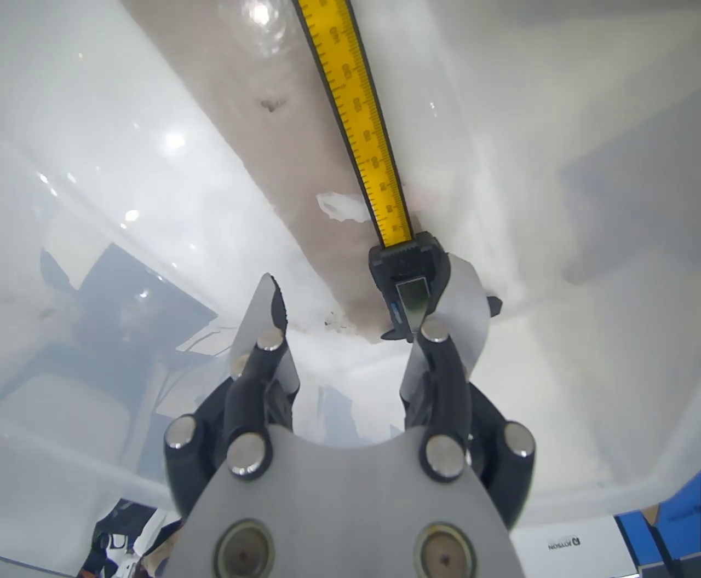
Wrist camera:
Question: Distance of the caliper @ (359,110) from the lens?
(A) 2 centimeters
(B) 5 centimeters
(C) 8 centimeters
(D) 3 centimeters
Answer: C

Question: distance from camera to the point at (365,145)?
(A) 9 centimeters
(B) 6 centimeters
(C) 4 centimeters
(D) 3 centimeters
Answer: A

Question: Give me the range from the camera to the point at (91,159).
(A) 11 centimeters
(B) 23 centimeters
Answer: A

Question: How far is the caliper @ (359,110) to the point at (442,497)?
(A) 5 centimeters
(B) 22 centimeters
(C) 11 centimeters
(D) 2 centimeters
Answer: C

